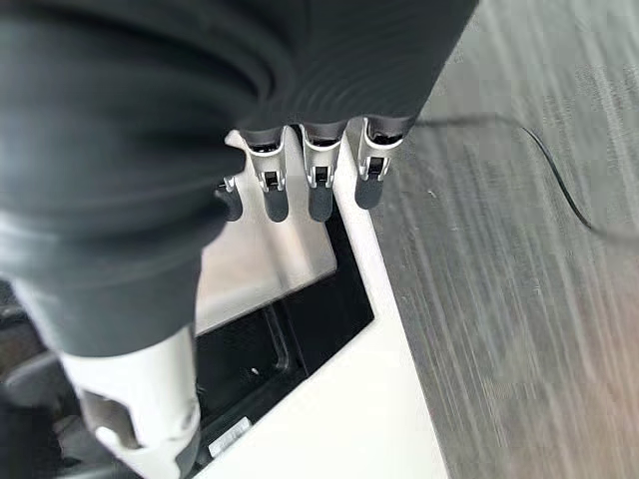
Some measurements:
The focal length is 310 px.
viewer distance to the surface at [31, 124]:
4.1 centimetres
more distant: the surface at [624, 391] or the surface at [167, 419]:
The surface at [624, 391]
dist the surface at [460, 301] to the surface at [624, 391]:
29.4 centimetres
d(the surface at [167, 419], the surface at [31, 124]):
6.7 centimetres
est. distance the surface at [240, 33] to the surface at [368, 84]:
3.6 centimetres
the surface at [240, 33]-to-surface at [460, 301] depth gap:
59.8 centimetres
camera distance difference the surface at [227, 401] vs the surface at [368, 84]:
26.0 centimetres
